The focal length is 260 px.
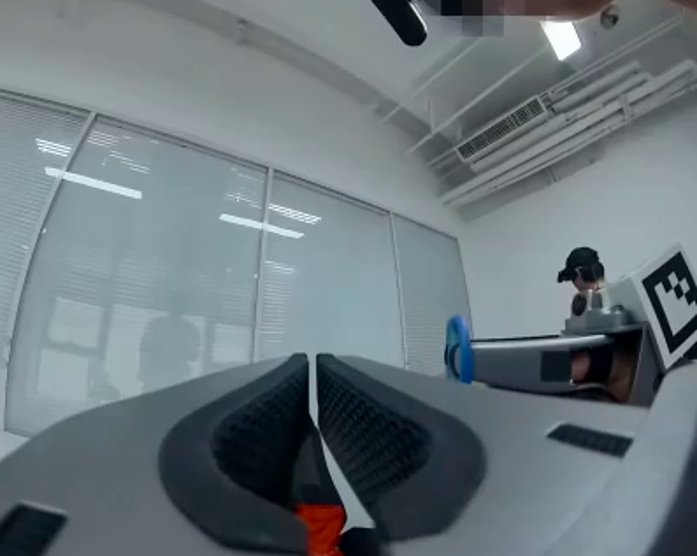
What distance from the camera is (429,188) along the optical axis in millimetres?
2627

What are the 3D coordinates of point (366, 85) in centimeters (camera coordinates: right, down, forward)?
(21.1, -174.3, 202.9)

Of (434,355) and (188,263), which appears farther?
(434,355)

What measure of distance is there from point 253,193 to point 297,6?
138.6 centimetres

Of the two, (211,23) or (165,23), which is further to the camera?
(211,23)

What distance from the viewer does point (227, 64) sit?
1.361 metres

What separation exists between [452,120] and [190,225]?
222.4cm

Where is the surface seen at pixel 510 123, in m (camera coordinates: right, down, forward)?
(1.426, -1.240, 1.877)

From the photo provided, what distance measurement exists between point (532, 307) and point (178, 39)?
357.1cm

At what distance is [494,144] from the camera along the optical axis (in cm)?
203.6

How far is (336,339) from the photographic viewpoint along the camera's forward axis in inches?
60.34

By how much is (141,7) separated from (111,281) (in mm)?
2042

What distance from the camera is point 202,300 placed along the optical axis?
3.636 ft

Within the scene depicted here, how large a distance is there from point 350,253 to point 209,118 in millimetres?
1234

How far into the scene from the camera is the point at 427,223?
2416 millimetres

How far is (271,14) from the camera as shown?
119.4 centimetres

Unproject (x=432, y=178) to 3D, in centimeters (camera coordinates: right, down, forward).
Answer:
(94.9, -106.7, 274.2)

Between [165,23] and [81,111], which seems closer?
[81,111]

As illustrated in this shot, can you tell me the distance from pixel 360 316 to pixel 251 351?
28.21 inches

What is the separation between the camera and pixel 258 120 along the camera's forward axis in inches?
57.64

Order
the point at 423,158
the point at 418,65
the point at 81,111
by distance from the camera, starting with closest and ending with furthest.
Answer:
the point at 81,111 < the point at 418,65 < the point at 423,158

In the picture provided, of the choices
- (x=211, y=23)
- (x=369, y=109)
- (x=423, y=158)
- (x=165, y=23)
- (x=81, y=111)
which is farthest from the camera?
(x=423, y=158)

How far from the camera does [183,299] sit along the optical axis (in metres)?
1.052
